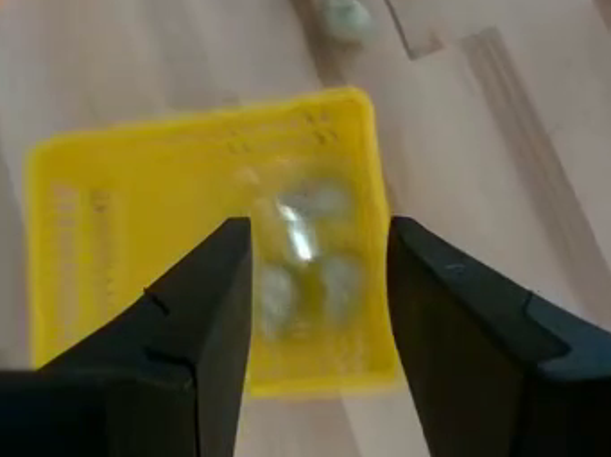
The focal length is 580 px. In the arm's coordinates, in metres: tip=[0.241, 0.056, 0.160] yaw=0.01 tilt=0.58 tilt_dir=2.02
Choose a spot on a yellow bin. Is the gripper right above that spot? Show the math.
Yellow bin: pixel (74, 309)
Where the gripper would land: (396, 247)
Gap right in the image ≈ -0.141 m
Gap up in the image ≈ -0.029 m
Image right, in the arm's axes = (cos(yaw), sin(yaw)) = (cos(0.01), sin(0.01)) = (1.000, 0.010)
Image up, in the arm's axes = (-sin(yaw), cos(yaw)) = (-0.010, 1.000)
Move = gap right * image right + gap up * image up = -0.141 * (1.000, 0.010) + (-0.029) * (-0.010, 1.000) = (-0.141, -0.030) m
New position = tip + move = (0.241, 0.056) + (-0.141, -0.030) = (0.100, 0.026) m
Distance to move = sqrt((-0.141)^2 + (-0.030)^2) = 0.144 m
Lined up (within 0.02 m)? 0.144 >= 0.02, so no
